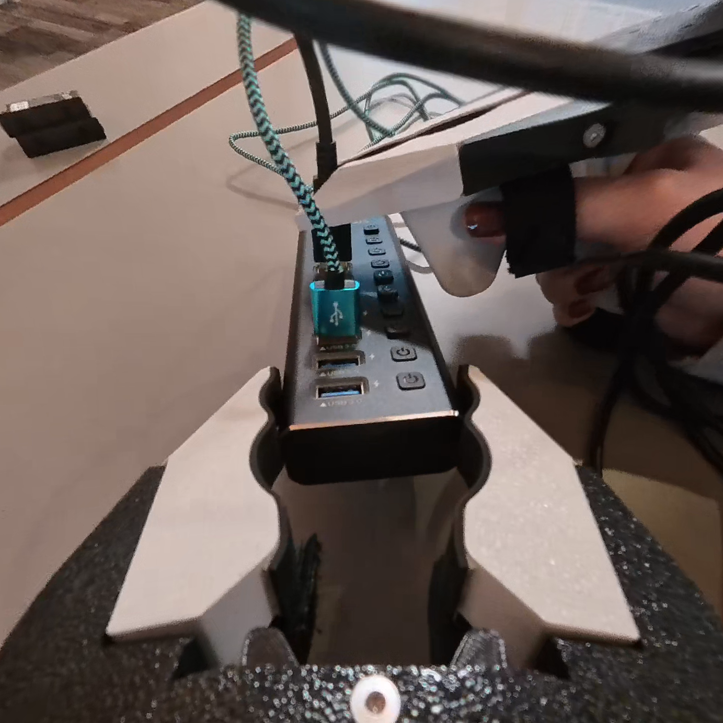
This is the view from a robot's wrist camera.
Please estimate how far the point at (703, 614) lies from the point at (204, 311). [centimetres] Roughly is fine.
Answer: About 23 cm.
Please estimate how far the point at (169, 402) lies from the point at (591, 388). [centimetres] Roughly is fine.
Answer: About 20 cm.
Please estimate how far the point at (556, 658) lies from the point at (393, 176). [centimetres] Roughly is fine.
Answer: About 14 cm.
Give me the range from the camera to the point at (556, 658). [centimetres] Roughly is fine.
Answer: About 5 cm.
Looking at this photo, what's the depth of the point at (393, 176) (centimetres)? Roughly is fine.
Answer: About 15 cm.
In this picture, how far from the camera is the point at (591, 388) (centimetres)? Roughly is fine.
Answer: About 19 cm.
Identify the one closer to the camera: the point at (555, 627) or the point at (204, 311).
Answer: The point at (555, 627).
